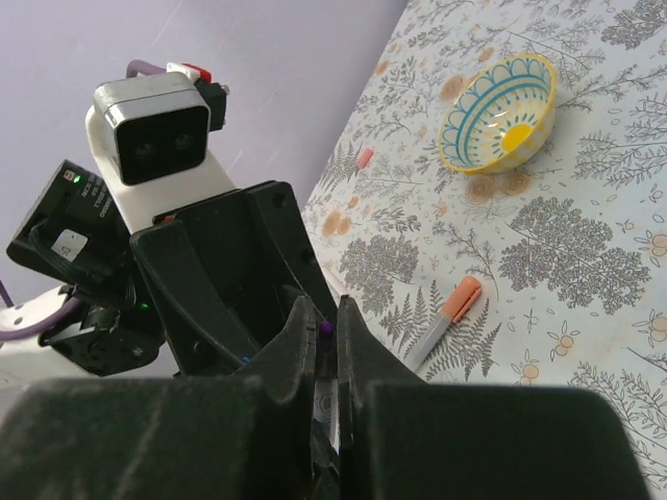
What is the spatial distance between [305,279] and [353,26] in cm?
69.6

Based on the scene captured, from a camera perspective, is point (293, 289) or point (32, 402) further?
point (293, 289)

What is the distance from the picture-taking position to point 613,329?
28.8 cm

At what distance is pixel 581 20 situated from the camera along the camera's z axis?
0.411 metres

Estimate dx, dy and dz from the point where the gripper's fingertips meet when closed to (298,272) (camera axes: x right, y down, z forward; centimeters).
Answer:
(-1.5, -1.1, 4.6)

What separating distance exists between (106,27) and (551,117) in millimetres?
606

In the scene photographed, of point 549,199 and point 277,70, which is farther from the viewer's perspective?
point 277,70

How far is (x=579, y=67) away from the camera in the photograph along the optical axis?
0.391 m

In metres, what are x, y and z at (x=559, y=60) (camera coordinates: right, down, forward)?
(0.230, -0.198, 0.413)

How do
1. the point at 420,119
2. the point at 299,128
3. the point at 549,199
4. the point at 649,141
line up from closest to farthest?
the point at 649,141
the point at 549,199
the point at 420,119
the point at 299,128

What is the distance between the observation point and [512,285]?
365mm

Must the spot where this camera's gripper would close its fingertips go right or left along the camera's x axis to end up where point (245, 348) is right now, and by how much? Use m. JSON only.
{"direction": "left", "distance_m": 0.036}

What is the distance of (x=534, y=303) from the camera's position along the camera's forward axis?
0.342 metres

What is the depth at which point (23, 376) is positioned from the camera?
31.4 centimetres

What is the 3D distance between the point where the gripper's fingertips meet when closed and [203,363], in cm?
8.4

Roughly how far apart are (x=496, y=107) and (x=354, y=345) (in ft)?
1.349

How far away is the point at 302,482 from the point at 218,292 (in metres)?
0.135

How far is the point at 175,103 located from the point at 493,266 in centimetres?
31.7

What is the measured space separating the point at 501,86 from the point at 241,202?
0.334m

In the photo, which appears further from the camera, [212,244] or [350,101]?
[350,101]

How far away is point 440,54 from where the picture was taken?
1.941ft

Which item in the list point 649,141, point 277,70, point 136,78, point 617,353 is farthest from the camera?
point 277,70

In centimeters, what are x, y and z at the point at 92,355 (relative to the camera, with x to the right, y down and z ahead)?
(-17.4, 7.3, 29.2)

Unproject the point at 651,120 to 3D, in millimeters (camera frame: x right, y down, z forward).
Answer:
(251, -106, 320)

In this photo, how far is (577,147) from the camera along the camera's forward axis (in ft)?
1.188

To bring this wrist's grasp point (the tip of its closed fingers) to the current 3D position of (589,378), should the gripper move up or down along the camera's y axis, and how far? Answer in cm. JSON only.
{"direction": "down", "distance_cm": 6.9}

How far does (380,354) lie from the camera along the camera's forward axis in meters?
0.092
